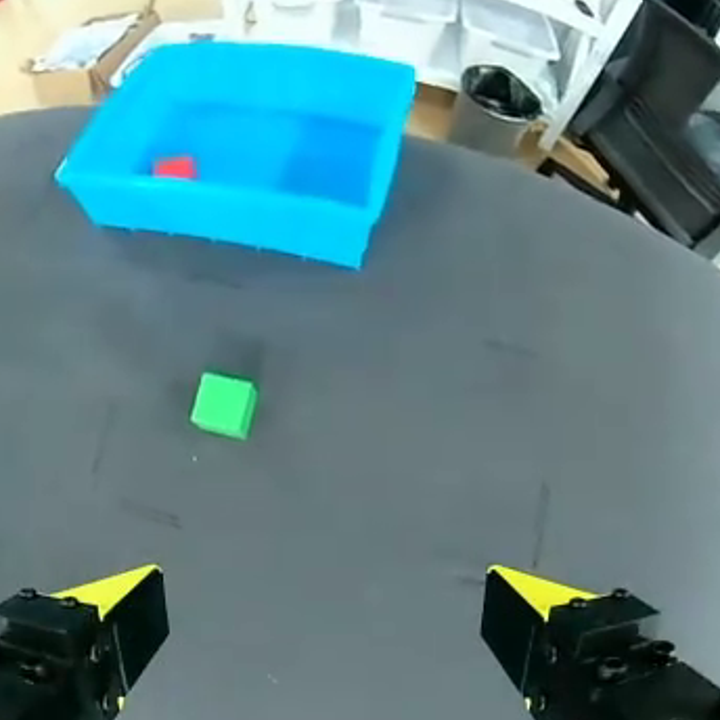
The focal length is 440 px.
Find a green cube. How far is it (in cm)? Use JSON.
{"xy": [227, 400], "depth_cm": 24.4}
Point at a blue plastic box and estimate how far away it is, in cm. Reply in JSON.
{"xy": [287, 130], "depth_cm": 31.2}
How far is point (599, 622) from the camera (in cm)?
6.7
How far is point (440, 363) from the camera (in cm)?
28.5
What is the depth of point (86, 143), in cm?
23.3
